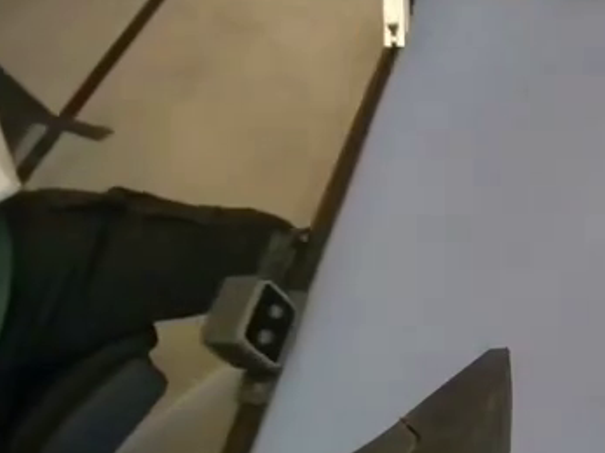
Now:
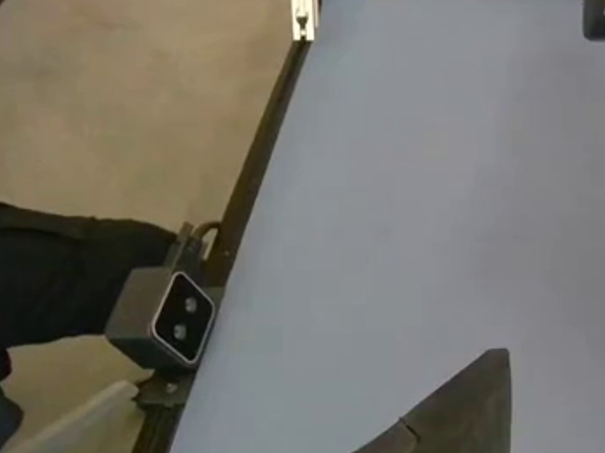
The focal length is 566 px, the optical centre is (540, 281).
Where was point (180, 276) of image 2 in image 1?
[267, 284]
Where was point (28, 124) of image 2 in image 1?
[174, 120]
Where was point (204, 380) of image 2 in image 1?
[286, 384]
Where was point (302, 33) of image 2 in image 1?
[393, 40]
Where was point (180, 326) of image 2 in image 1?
[265, 331]
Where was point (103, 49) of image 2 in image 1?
[235, 50]
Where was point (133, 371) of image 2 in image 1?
[227, 370]
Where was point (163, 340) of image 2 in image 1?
[250, 344]
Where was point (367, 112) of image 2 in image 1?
[449, 118]
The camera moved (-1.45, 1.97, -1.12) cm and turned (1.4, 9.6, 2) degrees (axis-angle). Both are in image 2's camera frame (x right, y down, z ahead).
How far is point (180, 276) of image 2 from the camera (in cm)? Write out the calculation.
In image 1: (267, 284)
Lens distortion: small
Without the rotation = (267, 284) rotated by (-1.4, -9.6, -2) degrees = (139, 311)
Shift in x = 139 - 180 = -41 px
Pixels from centre = 139 - 540 = -401 px
Depth = (focal length · move right - pixels from centre · move ahead) / shift = (566 · (-1.45) - (-401) · (-1.12)) / (-41) = (-820.7 - 449.12) / (-41) = -1269.82 / (-41) = 31.0 cm
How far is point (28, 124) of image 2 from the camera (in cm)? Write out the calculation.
In image 1: (174, 120)
Lens distortion: too large to triangulate
Depth ≈ 162.0 cm
